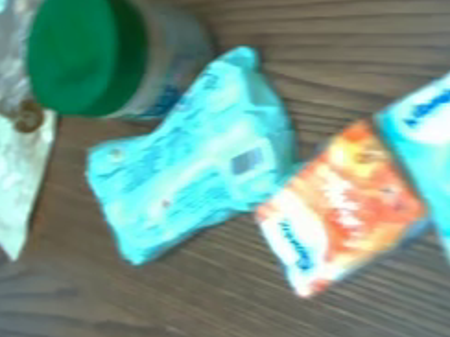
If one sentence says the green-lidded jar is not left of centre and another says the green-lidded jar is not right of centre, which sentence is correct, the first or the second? the second
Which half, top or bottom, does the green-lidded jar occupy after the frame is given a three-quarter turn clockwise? bottom
